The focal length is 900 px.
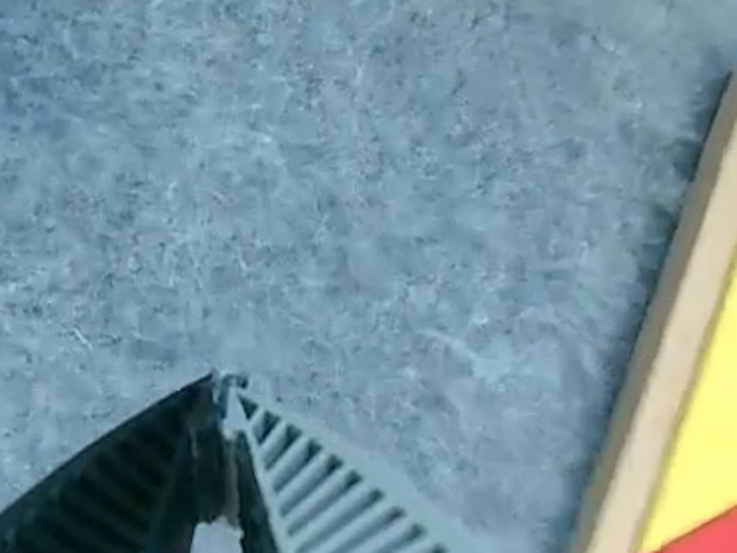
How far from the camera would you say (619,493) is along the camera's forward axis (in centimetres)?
19.6

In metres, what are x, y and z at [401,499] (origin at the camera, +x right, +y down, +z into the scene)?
(0.004, 0.025, 0.103)

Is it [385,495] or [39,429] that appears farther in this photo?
[39,429]

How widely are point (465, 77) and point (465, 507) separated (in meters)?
0.092

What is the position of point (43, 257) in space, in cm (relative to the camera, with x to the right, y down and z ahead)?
(-6.5, -0.4, 17.6)

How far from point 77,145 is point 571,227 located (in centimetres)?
10.5

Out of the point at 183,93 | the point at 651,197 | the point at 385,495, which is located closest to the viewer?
the point at 385,495

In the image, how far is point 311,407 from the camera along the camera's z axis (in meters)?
0.190

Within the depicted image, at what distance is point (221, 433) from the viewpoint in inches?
4.70

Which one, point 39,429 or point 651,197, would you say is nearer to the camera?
point 39,429

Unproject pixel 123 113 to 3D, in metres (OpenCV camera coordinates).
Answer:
(-0.049, -0.033, 0.177)

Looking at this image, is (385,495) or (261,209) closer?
(385,495)

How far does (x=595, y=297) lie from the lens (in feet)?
0.659

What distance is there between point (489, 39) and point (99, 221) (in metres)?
0.089

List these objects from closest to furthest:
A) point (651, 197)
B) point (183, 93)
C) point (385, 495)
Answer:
point (385, 495) → point (183, 93) → point (651, 197)

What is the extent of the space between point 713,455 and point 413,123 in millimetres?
93

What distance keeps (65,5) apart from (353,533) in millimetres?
125

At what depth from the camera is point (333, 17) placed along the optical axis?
0.601 ft

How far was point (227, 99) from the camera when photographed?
18.1 cm

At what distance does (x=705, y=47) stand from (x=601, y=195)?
0.039m

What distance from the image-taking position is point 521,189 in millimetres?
195

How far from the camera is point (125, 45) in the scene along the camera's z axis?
0.576ft

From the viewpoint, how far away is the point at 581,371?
20.1 cm
